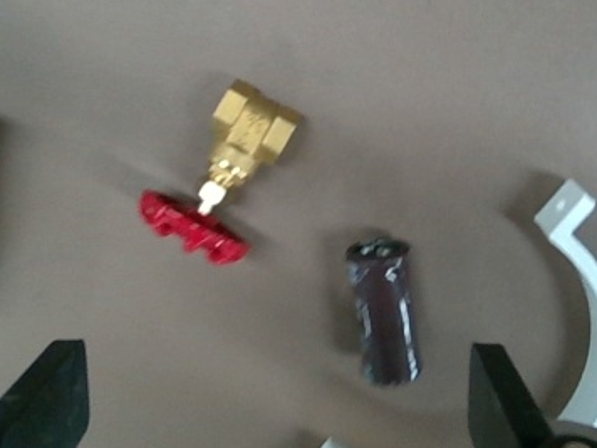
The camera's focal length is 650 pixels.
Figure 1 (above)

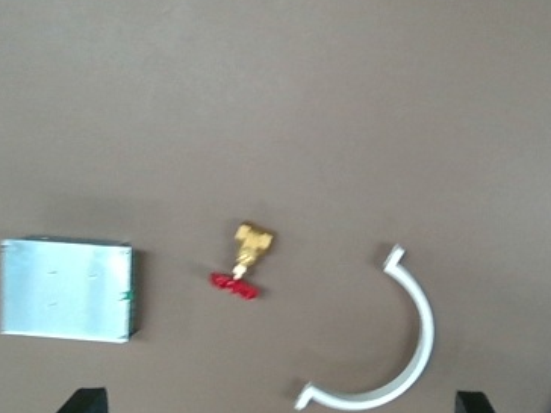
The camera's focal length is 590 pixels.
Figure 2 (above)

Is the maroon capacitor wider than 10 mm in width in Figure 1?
yes
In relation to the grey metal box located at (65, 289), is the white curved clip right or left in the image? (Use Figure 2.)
right
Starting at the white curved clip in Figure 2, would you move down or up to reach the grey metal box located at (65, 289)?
up
